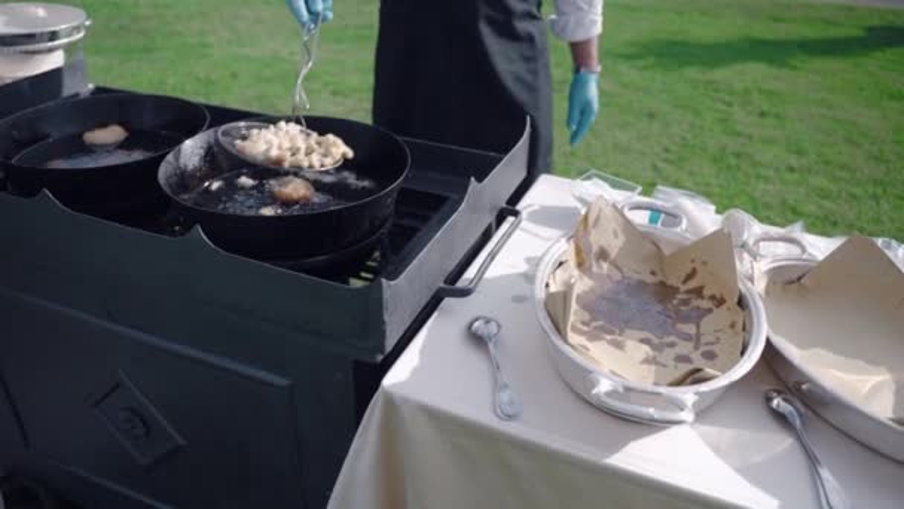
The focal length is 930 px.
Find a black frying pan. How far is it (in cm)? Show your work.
Location: (298, 221)
Opposite edges: (173, 200), (399, 188)
Apparent size = √((399 − 173)² + (200 − 188)²) = 226 px
True size ≈ 38.0 cm
Distance = focal length × true size / apparent size = 930 × 38.0 / 226 = 156.4 cm
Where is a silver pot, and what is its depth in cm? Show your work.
Location: (644, 393)
Opposite edges: (546, 334), (745, 372)
Apparent size = √((745 − 546)² + (372 − 334)²) = 203 px
True size ≈ 27.5 cm
Distance = focal length × true size / apparent size = 930 × 27.5 / 203 = 126.0 cm
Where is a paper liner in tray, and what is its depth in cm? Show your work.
Location: (647, 302)
Opposite edges: (561, 264), (742, 346)
Apparent size = √((742 − 561)² + (346 − 264)²) = 199 px
True size ≈ 30.1 cm
Distance = focal length × true size / apparent size = 930 × 30.1 / 199 = 140.7 cm
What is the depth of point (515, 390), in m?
1.359
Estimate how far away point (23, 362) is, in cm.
186.9
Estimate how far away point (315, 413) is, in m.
1.565
